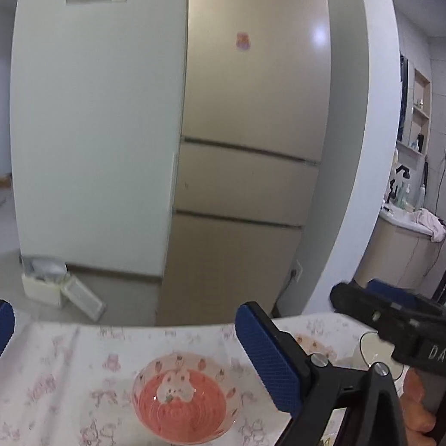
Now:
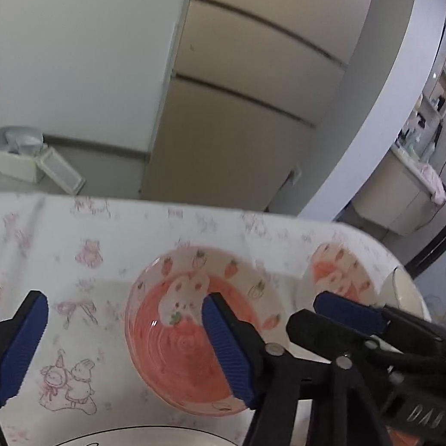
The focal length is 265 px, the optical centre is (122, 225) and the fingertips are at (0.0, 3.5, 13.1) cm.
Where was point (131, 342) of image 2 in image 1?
[138, 412]
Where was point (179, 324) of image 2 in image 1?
[171, 402]
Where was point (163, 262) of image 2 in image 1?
[155, 364]
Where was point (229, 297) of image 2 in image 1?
[203, 383]
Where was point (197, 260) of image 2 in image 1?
[178, 361]
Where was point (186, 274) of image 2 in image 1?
[172, 370]
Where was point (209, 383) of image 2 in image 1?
[192, 435]
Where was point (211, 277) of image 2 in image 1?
[190, 371]
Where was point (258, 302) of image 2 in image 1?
[222, 382]
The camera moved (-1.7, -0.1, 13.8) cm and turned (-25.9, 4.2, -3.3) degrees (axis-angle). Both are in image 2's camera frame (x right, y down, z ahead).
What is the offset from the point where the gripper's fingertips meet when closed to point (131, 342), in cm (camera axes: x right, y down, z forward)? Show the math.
Match in image 1: (138, 412)
Lens distortion: too large to triangulate
Depth ≈ 15.1 cm
Right of the camera ≈ 0.6 cm
Down from the camera ≈ 7.2 cm
From the fingertips = (right, down, depth) - fingertips = (0.6, 7.2, 15.1) - (0.0, 3.5, 13.1) = (0.6, 3.7, 2.0) cm
If I closed now, would that point be between the fingertips? no
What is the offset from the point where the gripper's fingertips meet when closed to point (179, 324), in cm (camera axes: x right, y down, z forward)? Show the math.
Match in image 1: (171, 402)
Lens distortion: too large to triangulate
Depth ≈ 19.8 cm
Right of the camera ≈ 4.5 cm
Down from the camera ≈ 7.9 cm
From the fingertips = (right, down, depth) - fingertips = (4.5, 7.9, 19.8) - (0.0, 3.5, 13.1) = (4.5, 4.4, 6.7) cm
If I closed now, would that point be between the fingertips? no
